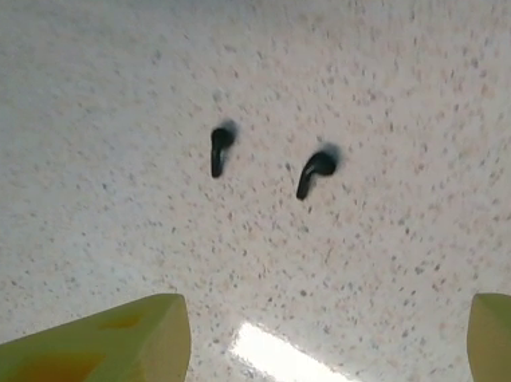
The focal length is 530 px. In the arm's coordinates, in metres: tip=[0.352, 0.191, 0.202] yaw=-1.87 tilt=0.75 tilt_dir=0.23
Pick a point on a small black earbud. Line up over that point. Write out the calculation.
Small black earbud: pixel (322, 165)
Spot straight below the gripper: (488, 249)
Gap right in the picture: about -0.088 m
Gap up in the picture: about 0.046 m
Picture right, in the arm's axes = (cos(yaw), sin(yaw)) = (cos(-1.87), sin(-1.87)) = (-0.295, -0.956)
Picture up, in the arm's axes = (-sin(yaw), cos(yaw)) = (0.956, -0.295)
Move = gap right * picture right + gap up * picture up = -0.088 * (-0.295, -0.956) + 0.046 * (0.956, -0.295) = (0.070, 0.071) m
Target = tip + move = (0.352, 0.191) + (0.070, 0.071) = (0.422, 0.262) m
Distance to move = sqrt(0.070^2 + 0.071^2) = 0.100 m
Lined up before moving (within 0.02 m)? 0.100 >= 0.02, so no
